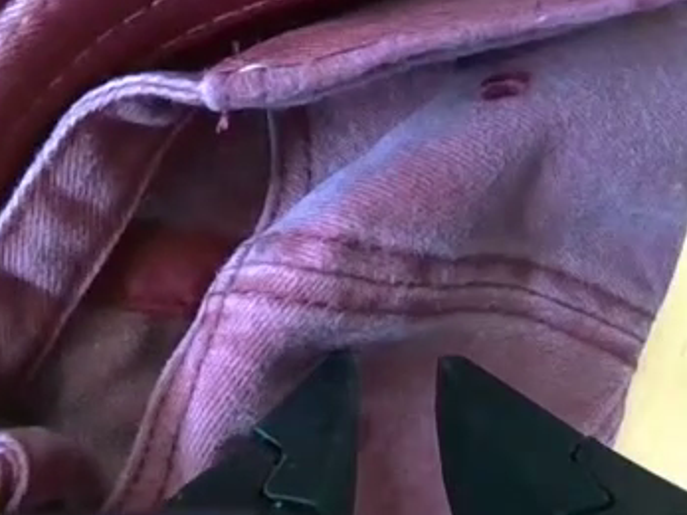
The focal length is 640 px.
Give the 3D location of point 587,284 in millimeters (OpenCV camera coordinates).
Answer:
(45, 5, 116)

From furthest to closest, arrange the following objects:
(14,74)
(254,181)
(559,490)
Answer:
(254,181), (14,74), (559,490)

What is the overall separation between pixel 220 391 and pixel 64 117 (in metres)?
0.043

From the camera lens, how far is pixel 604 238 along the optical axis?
11.6 centimetres

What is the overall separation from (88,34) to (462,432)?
74mm

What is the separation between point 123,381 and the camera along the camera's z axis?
4.01 inches

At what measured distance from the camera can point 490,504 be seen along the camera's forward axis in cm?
7.7

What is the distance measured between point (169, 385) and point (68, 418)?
0.058 ft

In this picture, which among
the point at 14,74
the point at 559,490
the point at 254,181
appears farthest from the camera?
the point at 254,181

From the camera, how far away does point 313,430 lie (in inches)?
2.94

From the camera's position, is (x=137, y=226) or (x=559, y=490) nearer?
(x=559, y=490)

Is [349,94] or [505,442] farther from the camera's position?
[349,94]

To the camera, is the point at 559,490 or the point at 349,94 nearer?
the point at 559,490

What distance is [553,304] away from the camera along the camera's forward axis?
11.5 centimetres

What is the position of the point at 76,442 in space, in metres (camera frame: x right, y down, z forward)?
(-0.041, 0.028, 0.098)

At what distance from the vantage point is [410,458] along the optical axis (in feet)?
0.358

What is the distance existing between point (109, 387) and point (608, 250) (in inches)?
3.53

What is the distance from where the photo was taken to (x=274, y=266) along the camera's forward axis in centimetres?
9.4

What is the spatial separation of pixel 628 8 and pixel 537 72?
16mm

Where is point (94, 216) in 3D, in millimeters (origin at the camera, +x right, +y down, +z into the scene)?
(-36, -6, 93)

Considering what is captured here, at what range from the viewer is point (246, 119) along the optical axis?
10.3cm

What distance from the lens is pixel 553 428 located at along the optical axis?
76mm
